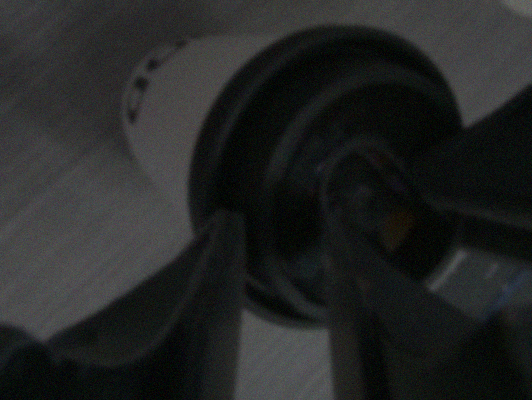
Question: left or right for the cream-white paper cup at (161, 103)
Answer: left

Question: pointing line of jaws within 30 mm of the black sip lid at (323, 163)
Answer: yes

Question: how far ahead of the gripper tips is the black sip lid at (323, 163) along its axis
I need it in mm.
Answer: about 14 mm

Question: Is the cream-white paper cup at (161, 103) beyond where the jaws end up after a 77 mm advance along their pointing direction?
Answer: no

